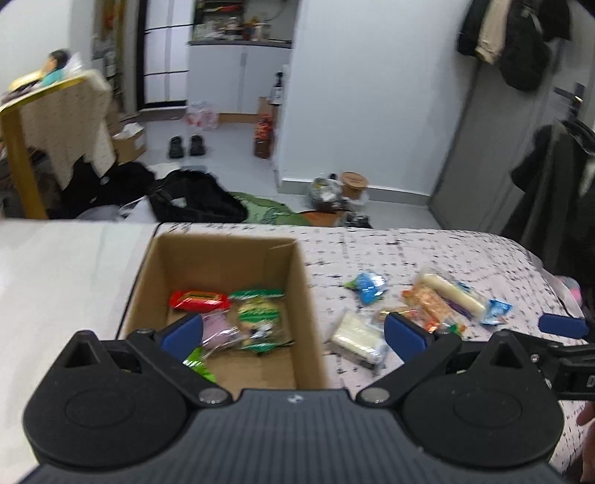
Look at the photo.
Between point (166, 137) and the pink packet @ (219, 330), the object deeper in the scene is point (166, 137).
Measured from the camera, the open cardboard box @ (301, 298) is 26.1 cm away.
As the crow flies, the red packet @ (197, 300) to the pink packet @ (219, 330) is 5.2 cm.
The estimated distance from the green-and-yellow packet @ (259, 311) to the open cardboard box @ (301, 298) is 6.5 cm.
The green-and-yellow packet @ (259, 311) and point (232, 103) differ in depth, and the closer of them is the green-and-yellow packet @ (259, 311).
The distance from the camera to the red packet @ (197, 300) is 30.1 cm.
Point (279, 26) sits 204.0 cm from the camera.
